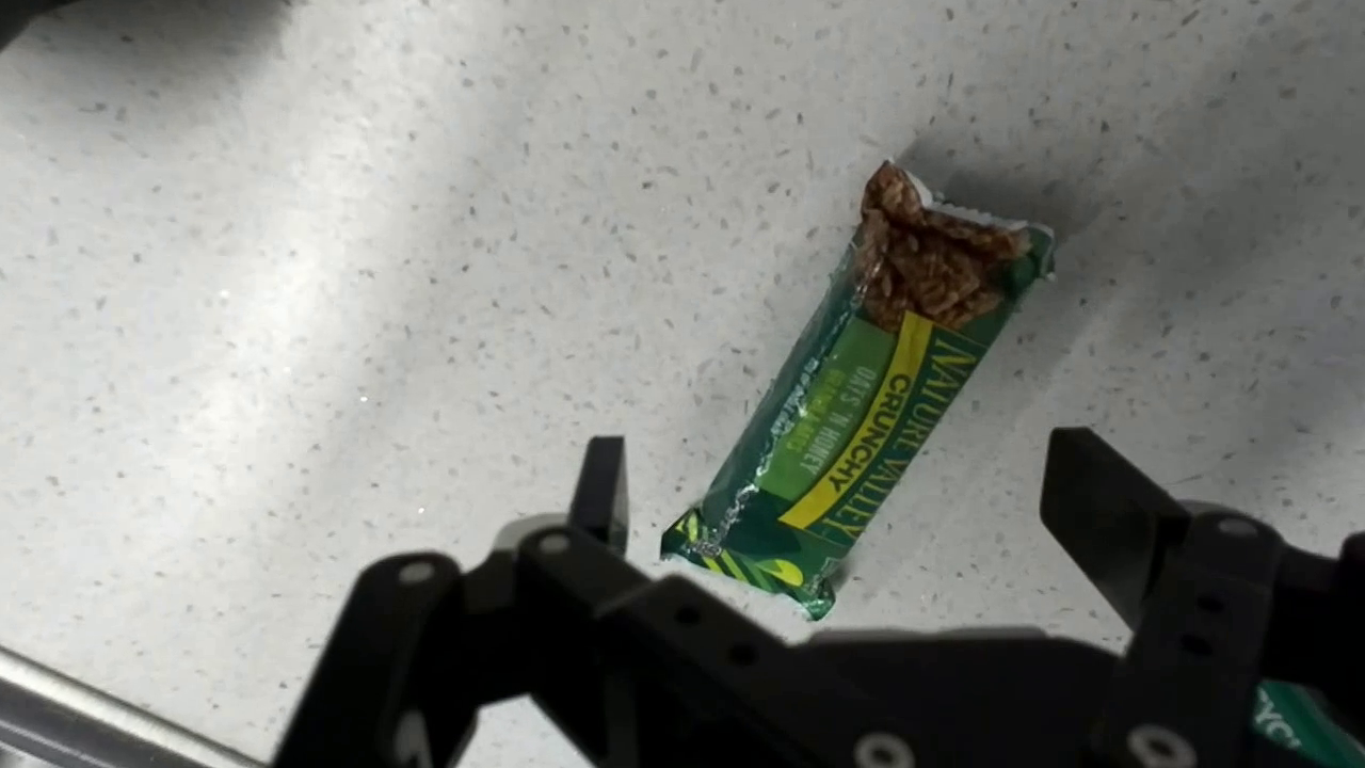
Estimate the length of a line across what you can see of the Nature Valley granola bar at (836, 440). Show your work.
Real size ≈ 10.8 cm
Endpoints: (753, 585), (970, 210)
Apparent size = √((970 - 753)² + (585 - 210)²) = 433 px
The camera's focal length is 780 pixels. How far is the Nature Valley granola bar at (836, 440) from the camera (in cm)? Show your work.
Distance from the camera = focal length · real size / apparent size = 780 · 10.8 / 433 = 19.5 cm
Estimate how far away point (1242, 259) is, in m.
0.20
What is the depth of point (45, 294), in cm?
21.4
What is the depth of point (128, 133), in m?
0.20
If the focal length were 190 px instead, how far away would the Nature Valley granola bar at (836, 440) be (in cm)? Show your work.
Distance from the camera = focal length · real size / apparent size = 190 · 10.8 / 433 = 4.7 cm
